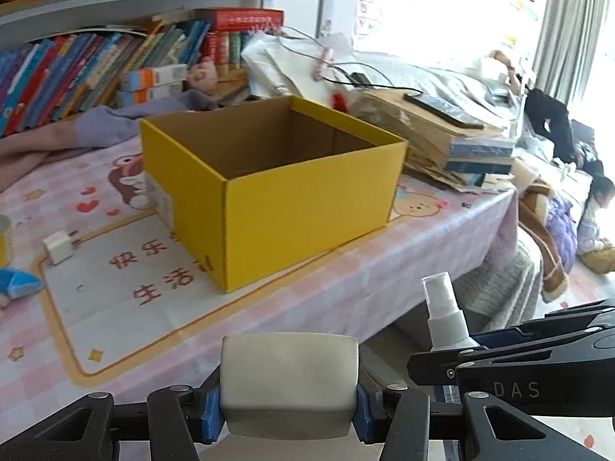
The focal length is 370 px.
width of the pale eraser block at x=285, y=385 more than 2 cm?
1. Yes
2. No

1.

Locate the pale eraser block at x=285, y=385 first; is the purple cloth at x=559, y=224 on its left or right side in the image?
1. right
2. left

1.

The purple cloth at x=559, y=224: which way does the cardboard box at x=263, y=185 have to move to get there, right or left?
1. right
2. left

1.

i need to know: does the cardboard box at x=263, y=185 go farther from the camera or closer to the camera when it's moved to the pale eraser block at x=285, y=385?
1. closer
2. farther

1.

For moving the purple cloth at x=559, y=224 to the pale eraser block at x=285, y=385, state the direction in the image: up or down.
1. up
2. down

2.

